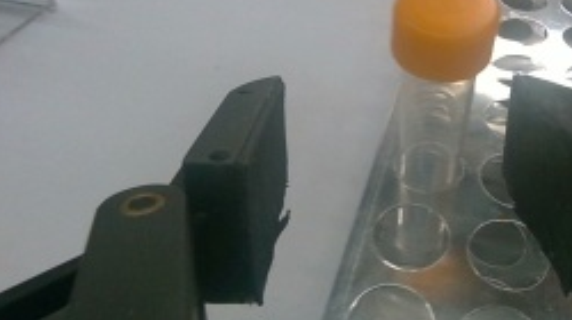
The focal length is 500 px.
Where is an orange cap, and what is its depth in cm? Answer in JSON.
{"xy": [447, 10], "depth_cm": 9.5}
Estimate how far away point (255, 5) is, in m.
0.331
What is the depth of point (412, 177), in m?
0.130
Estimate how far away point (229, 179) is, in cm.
7.4
